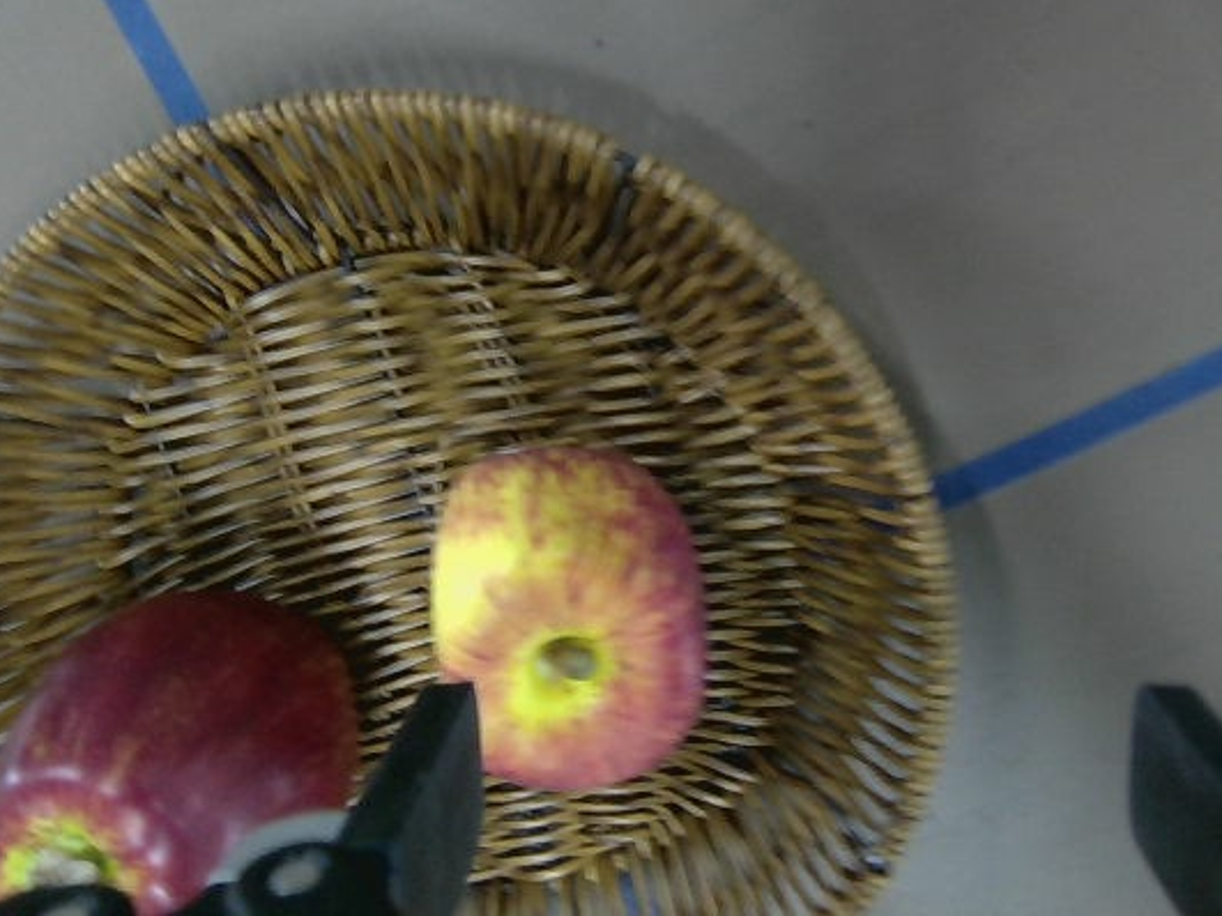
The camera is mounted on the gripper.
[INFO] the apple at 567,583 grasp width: 6.1 centimeters.
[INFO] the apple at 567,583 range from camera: 23.7 centimeters.
